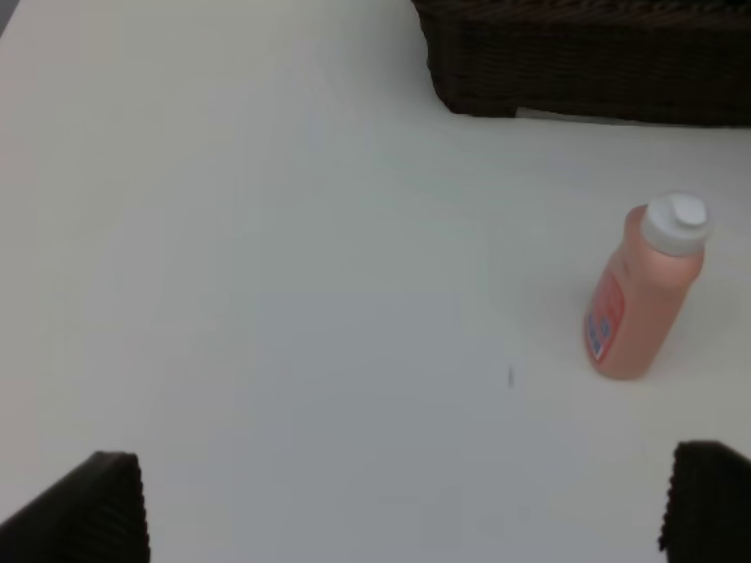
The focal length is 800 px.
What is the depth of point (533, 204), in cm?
48.7
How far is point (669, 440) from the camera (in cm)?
39.2
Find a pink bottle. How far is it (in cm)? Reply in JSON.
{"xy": [652, 270], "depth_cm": 34.1}
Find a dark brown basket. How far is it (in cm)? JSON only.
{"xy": [564, 33], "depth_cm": 45.8}
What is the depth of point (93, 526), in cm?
9.8
